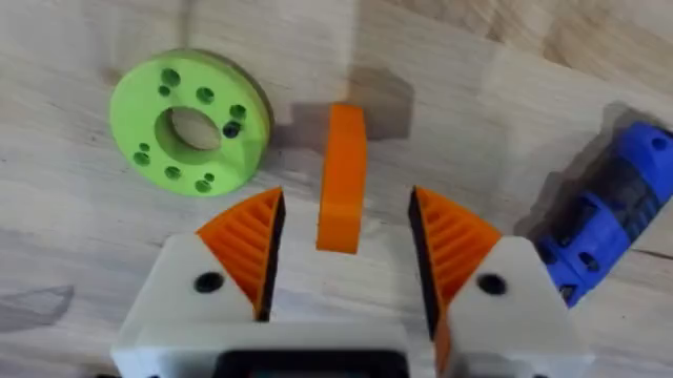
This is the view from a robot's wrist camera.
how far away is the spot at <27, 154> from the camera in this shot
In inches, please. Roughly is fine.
10 in
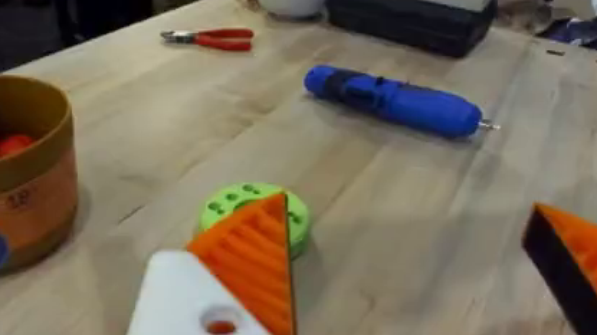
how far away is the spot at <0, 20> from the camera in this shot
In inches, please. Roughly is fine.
130 in
